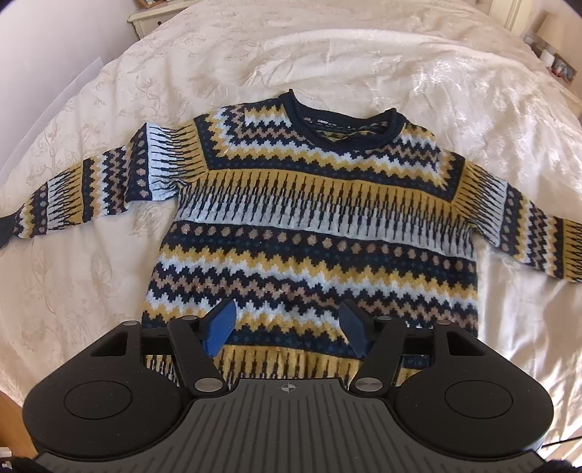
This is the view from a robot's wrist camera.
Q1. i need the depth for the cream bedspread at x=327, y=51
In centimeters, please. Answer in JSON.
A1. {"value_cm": 47.5}

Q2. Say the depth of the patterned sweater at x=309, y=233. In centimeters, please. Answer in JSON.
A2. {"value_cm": 30.5}

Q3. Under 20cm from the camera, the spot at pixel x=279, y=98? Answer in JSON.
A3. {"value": false}

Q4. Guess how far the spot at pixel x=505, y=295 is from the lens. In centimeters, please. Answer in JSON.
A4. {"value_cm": 26.9}

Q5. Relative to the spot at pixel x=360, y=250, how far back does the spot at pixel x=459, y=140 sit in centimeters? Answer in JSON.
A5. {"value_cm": 6.9}

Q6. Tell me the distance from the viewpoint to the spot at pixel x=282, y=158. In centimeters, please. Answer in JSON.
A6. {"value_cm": 34.6}

